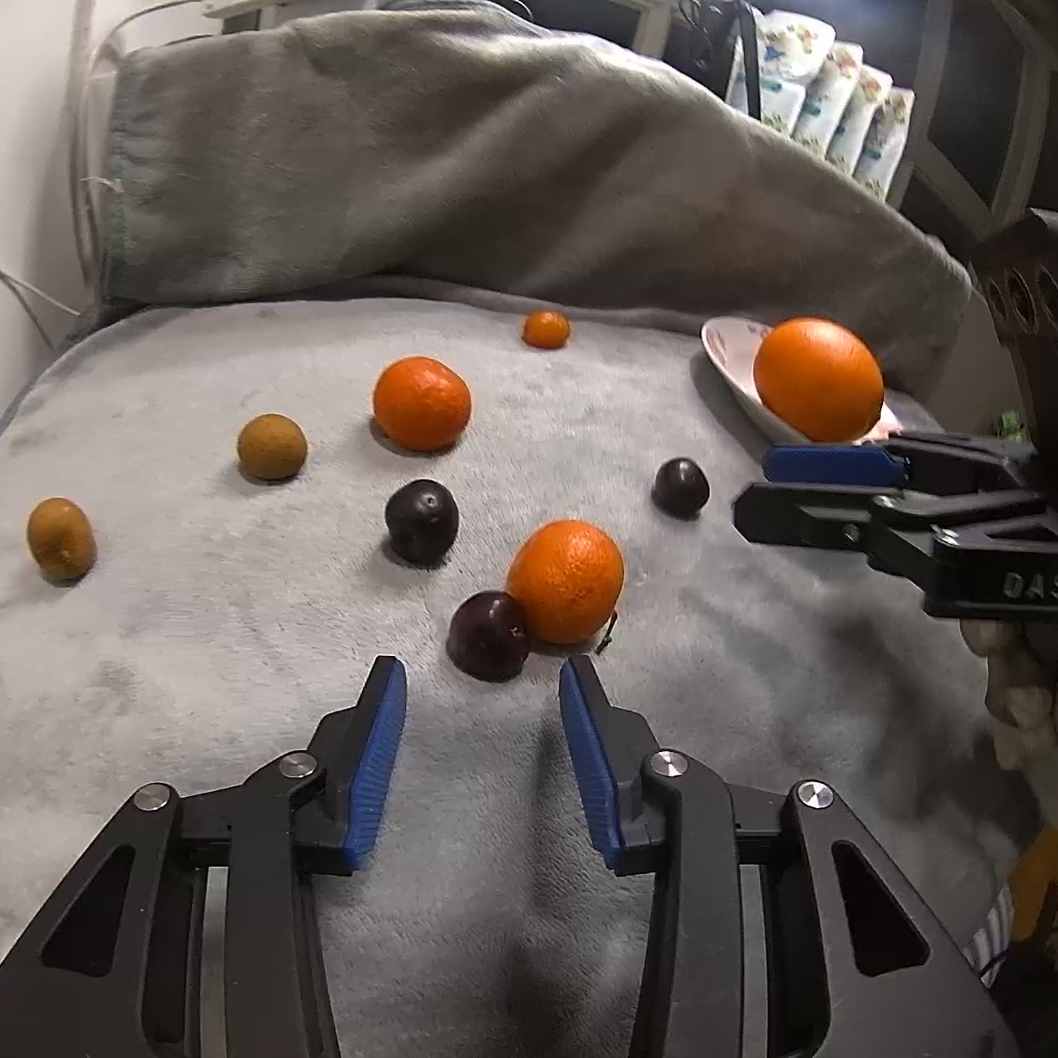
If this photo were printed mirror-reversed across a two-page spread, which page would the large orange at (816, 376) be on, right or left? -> left
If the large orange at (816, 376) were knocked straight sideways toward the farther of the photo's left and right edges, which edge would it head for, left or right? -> left
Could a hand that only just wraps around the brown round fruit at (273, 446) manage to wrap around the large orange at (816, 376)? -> no
